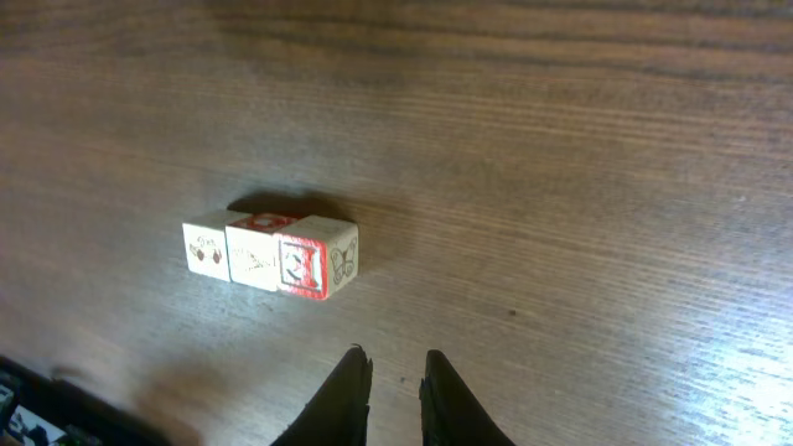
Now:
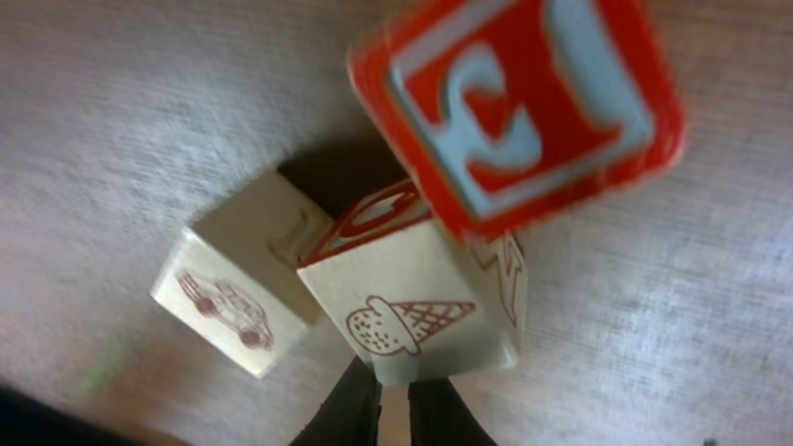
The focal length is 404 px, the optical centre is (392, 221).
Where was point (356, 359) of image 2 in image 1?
on the gripper
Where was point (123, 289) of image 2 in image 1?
[166, 315]
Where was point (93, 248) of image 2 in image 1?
[156, 292]
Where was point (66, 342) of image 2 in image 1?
[131, 352]
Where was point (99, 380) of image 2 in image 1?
[144, 380]
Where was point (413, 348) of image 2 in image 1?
moved
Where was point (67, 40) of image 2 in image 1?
[163, 205]
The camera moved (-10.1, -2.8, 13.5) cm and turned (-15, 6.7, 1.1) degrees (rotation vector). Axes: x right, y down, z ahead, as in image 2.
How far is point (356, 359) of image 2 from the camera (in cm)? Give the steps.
Same point in image 1: it moves with the camera, so can't triangulate
Depth by eye ≈ 8.3 cm
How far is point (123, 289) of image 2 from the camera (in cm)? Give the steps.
Same point in image 1: (166, 315)
Lens distortion: small
Corrected for the turn = (166, 315) rotated by (15, -6.7, -1.1) degrees = (108, 215)
Shift in y = 215 - 289 = -74 px
Pixels from centre = 215 - 221 = -6 px
Depth = (focal length × move down - pixels from centre × move ahead) / shift = (404 × (-2.8) - (-6) × 13.5) / (-74) = (-1131.2 - (-81)) / (-74) = -1050.2 / (-74) = 14.2 cm
